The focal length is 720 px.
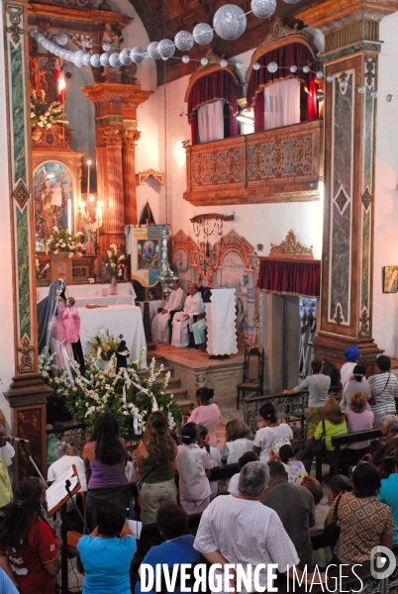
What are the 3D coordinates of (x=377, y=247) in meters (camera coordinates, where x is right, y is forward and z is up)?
(2.69, 10.78, 0.75)

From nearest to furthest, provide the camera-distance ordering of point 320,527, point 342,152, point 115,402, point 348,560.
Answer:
point 348,560 < point 320,527 < point 115,402 < point 342,152

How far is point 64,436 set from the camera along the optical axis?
10078 mm

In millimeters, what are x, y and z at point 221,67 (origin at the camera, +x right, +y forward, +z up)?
(456, 14648, 4690)

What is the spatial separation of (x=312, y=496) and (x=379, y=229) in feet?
20.2

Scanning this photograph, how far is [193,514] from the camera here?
5723 millimetres

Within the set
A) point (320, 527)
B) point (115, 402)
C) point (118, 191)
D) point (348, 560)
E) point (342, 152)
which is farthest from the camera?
point (118, 191)

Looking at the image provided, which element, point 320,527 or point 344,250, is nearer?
point 320,527

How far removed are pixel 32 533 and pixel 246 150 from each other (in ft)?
34.9

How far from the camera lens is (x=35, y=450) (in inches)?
329

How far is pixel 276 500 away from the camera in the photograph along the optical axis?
16.0 ft

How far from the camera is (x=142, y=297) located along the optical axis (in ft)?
54.6

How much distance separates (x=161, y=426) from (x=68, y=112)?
13473mm

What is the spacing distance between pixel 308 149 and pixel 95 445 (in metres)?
7.57

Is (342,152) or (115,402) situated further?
(342,152)

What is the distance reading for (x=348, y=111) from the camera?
10.6 meters

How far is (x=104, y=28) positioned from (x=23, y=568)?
14.5 m

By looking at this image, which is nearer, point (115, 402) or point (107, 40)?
point (115, 402)

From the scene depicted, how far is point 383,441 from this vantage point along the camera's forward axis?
22.9 feet

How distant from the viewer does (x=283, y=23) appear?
42.3 ft

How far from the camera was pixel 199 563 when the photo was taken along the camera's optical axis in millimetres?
4148

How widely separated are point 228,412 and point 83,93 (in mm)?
9270

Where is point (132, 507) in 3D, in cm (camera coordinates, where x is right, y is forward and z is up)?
(-56, 602, -177)
